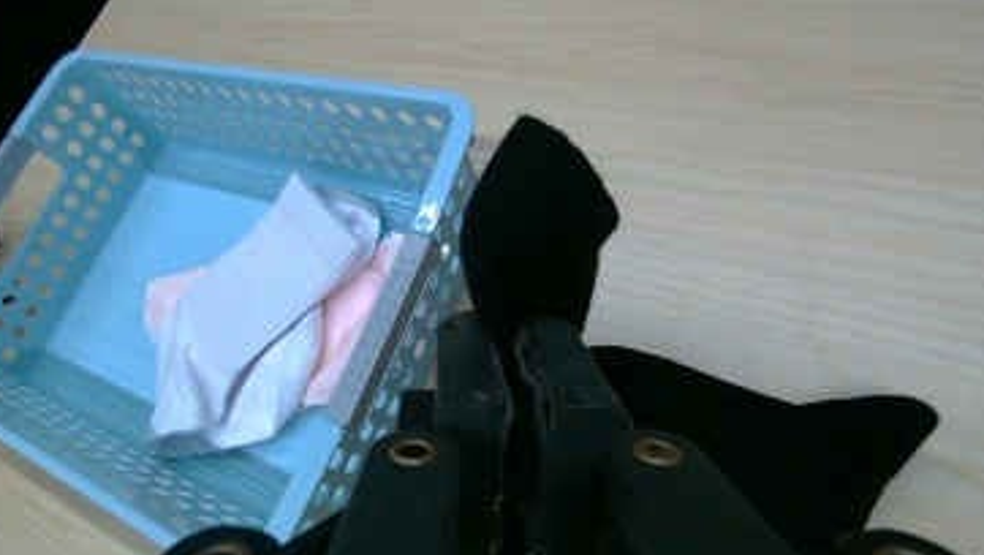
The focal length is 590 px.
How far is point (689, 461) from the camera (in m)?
0.070
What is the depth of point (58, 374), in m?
0.379
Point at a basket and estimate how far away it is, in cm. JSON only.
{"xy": [178, 137], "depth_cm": 41.2}
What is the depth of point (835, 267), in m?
0.256
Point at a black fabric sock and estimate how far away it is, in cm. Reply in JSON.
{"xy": [811, 458], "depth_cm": 22.8}
